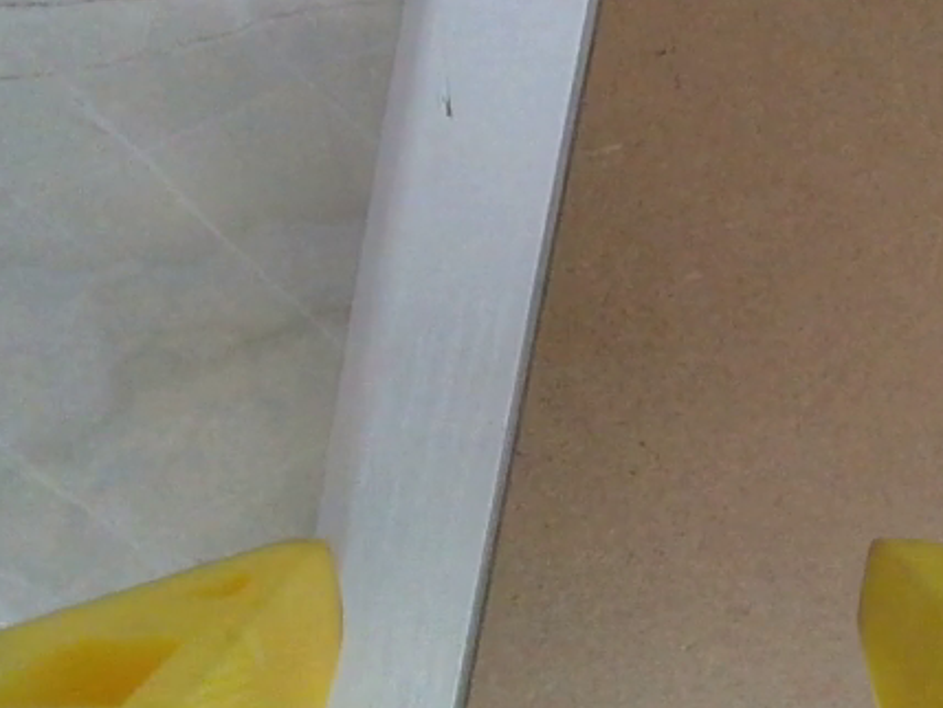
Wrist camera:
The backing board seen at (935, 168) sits 90 millimeters from the gripper's fingertips.
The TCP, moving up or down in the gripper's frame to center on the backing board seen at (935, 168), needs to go 23 millimeters up.
